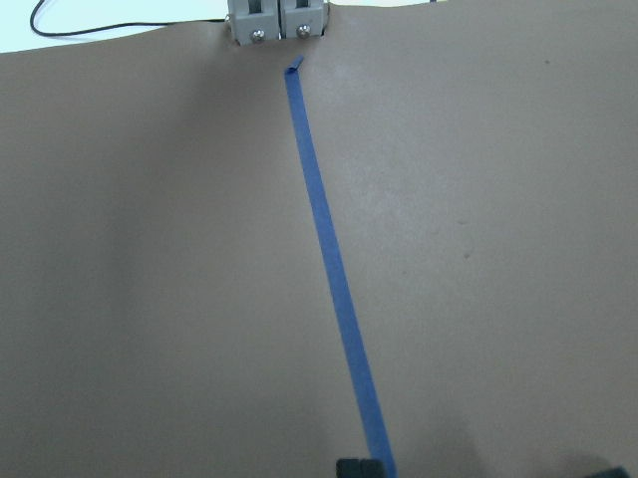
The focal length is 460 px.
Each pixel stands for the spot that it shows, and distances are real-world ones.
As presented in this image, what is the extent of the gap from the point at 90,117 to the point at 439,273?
24.1cm

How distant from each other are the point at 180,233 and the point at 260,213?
1.82 inches

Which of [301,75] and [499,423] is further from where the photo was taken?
[301,75]

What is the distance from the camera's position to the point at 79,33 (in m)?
0.493

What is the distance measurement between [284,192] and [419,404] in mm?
139

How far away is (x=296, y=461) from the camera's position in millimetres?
208

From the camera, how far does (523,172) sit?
0.287m

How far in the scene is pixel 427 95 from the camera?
316mm

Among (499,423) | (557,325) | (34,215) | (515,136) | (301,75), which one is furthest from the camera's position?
(301,75)

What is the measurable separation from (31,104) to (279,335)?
0.757ft

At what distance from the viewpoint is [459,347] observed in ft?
0.768

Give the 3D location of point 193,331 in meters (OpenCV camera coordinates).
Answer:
(-0.064, 0.048, 0.235)

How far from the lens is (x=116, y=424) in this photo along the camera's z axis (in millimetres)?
213

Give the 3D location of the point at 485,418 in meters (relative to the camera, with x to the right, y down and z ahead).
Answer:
(0.078, 0.086, 0.218)

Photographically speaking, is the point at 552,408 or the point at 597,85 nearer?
the point at 552,408

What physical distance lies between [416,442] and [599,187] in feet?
0.630

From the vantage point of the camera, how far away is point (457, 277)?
0.252 metres

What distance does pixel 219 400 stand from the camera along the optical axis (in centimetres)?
21.9

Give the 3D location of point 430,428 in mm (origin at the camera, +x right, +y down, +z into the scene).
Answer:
(51, 90, 215)

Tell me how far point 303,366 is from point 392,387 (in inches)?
1.74

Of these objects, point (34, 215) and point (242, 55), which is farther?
point (242, 55)

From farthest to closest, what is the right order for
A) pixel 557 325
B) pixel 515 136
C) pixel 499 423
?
pixel 515 136 → pixel 557 325 → pixel 499 423

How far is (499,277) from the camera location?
0.830 feet
